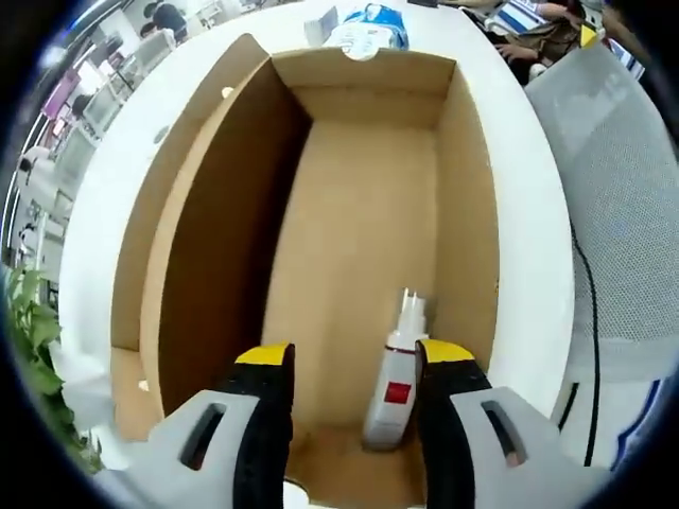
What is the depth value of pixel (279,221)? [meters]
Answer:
0.182 m
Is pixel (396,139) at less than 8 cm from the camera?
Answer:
no
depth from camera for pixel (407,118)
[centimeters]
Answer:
18.7 cm
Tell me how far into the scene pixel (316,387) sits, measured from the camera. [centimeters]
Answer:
14.7 cm
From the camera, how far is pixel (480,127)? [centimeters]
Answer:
9.5 cm
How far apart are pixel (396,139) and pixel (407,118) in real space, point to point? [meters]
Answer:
0.025 m
